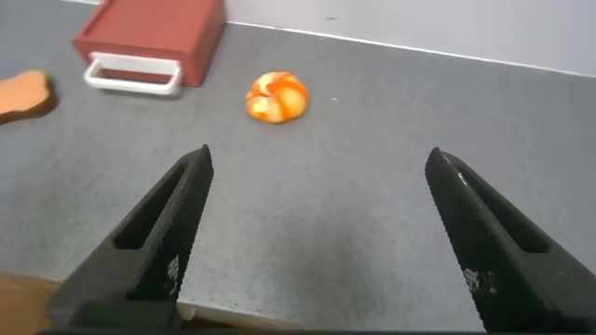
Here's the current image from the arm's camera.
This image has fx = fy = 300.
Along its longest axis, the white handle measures 15.7 centimetres.
